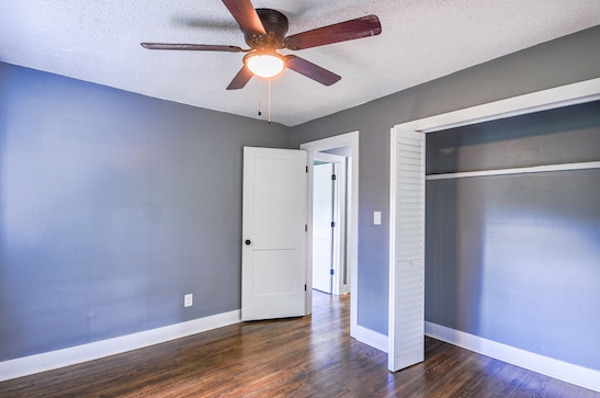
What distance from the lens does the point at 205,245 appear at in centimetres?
345

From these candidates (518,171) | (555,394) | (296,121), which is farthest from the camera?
(296,121)

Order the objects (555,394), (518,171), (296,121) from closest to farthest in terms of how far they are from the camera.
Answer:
1. (555,394)
2. (518,171)
3. (296,121)

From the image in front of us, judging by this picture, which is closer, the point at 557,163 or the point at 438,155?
the point at 557,163

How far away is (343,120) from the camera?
3513mm

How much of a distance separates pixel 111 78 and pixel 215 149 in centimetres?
118

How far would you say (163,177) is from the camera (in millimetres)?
3168

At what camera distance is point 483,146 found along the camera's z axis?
3027mm

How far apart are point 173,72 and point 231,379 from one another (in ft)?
8.28

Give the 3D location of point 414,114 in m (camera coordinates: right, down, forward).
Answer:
(1.03, -0.76, 2.83)

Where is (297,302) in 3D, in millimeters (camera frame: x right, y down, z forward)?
(-28, 1280, 3843)

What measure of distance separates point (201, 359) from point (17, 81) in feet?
8.94

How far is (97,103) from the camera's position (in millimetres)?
2809

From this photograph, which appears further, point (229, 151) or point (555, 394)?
point (229, 151)

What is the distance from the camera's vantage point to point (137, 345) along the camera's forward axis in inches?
116

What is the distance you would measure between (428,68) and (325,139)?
4.83 feet

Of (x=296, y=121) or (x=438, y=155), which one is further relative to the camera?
(x=296, y=121)

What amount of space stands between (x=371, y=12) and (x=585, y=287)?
8.47ft

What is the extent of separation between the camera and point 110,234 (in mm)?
2849

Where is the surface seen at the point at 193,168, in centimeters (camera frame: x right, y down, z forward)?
(-115, -33, 338)

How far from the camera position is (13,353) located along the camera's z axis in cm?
241

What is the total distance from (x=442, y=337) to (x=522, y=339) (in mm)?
716

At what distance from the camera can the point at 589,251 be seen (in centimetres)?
240
